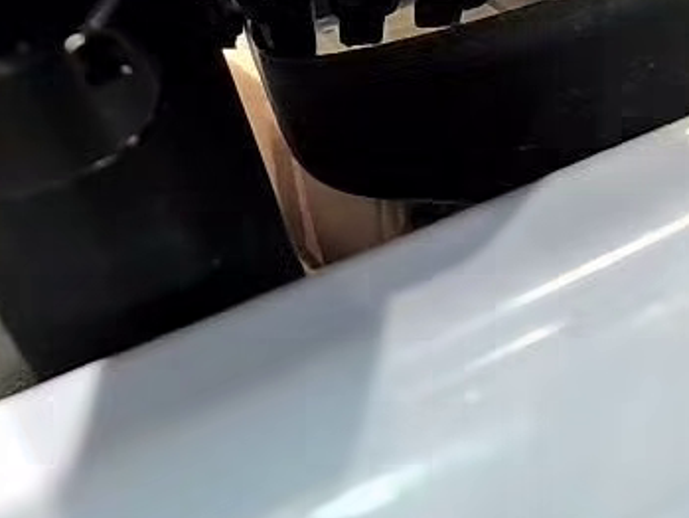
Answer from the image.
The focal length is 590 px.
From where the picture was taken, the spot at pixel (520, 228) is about 6 cm away.
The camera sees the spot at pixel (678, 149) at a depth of 8 cm.
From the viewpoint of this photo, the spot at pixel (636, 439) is 7 cm away.
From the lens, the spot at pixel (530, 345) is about 6 cm away.
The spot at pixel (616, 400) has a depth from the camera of 7 cm.
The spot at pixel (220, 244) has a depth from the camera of 6 cm.
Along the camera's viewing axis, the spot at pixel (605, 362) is 7 cm out.
